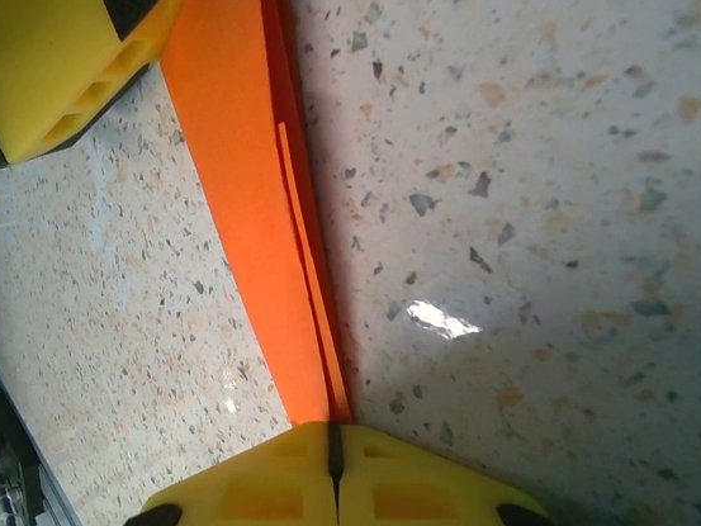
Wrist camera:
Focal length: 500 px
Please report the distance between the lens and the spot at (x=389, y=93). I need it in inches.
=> 2.9 inches
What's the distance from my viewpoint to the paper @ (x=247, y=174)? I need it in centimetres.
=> 9.7 centimetres
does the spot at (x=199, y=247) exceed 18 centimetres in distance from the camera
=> no
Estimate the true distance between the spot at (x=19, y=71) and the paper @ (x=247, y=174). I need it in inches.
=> 2.0 inches
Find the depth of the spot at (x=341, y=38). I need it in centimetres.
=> 7.8 centimetres
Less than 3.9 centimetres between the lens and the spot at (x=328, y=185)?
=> no
